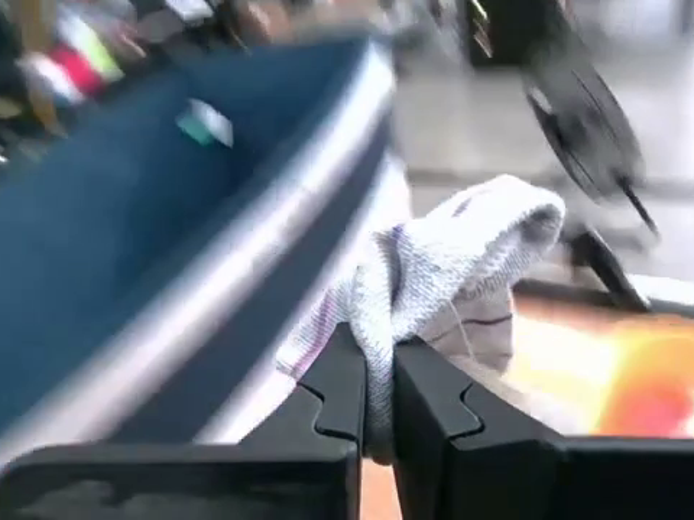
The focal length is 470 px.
How far away from the viewer does point (356, 324) sit? A rough figure will do. 9 centimeters.
What distance is the spot @ (446, 267) from the camera at? A rough figure will do. 9 centimeters.
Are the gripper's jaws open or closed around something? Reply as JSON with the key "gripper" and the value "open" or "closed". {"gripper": "closed"}
does point (378, 358) sit further than 4 centimeters away from the lens
Yes or no? Yes.
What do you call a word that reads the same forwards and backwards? A palindrome
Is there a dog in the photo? No, there is no dog in the photo.
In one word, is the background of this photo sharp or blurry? Blurry
